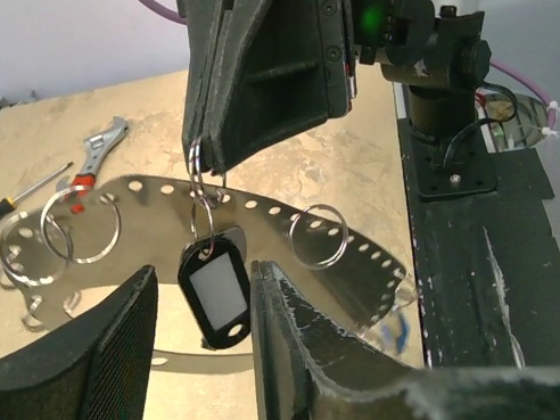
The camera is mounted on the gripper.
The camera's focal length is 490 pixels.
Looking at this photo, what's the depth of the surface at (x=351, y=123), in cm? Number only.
59.3
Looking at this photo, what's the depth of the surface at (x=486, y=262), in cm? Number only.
42.7
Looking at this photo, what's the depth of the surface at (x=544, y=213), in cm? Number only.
44.2
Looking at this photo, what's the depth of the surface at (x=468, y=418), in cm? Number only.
3.4
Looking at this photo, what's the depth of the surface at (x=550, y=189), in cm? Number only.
45.6
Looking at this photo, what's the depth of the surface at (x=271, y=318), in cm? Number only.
11.0
